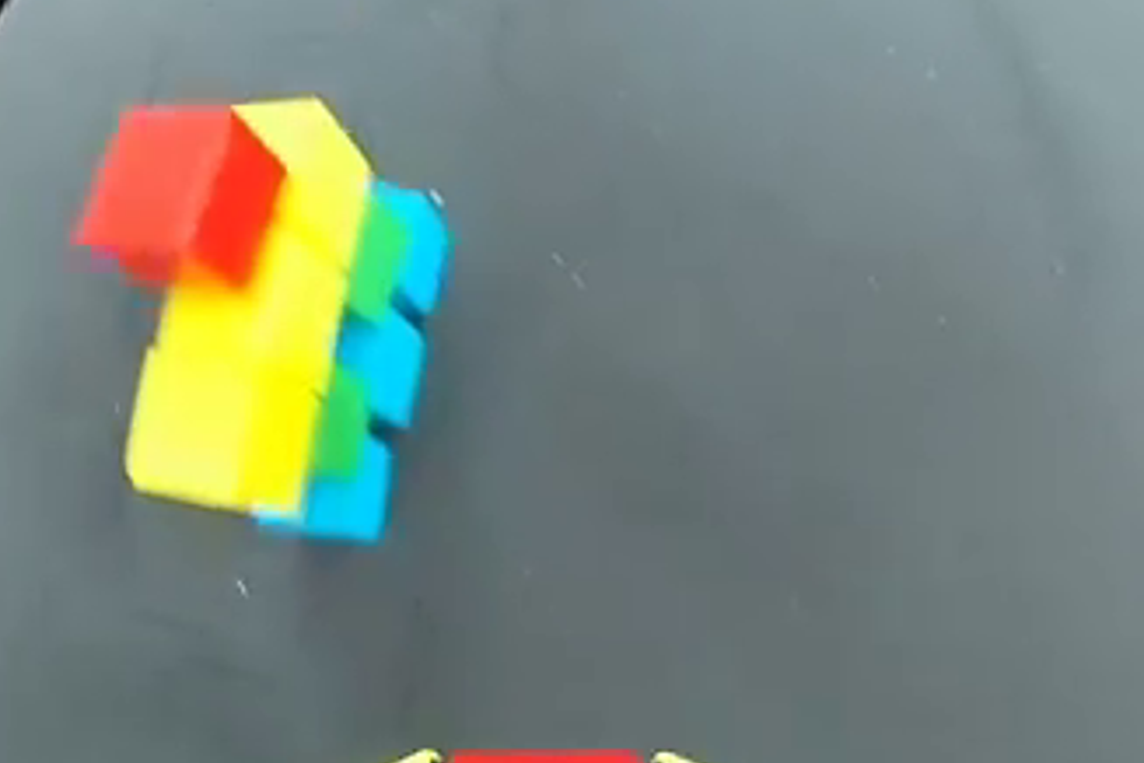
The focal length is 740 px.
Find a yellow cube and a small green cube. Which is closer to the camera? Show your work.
Yellow cube: pixel (327, 173), depth ~ 15.6 cm
Small green cube: pixel (344, 425), depth ~ 18.8 cm
Depths: 15.6 < 18.8
Answer: yellow cube
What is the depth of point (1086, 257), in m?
0.206
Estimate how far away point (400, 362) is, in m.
0.220
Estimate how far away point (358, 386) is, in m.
0.196
